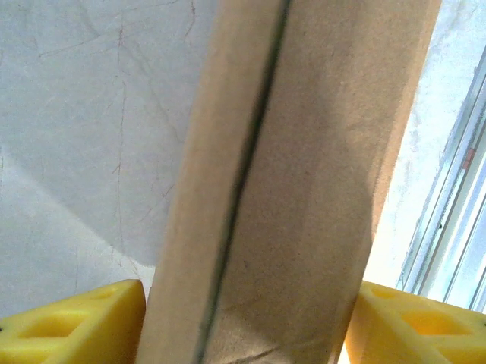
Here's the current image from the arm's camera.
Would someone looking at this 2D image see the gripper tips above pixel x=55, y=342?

Yes.

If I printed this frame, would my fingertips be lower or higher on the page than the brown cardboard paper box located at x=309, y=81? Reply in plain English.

The fingertips are lower in the frame.

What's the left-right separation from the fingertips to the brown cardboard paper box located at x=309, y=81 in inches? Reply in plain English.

Something like 0.6 in right.

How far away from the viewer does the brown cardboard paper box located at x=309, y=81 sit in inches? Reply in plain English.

I'd estimate 2.5 in.

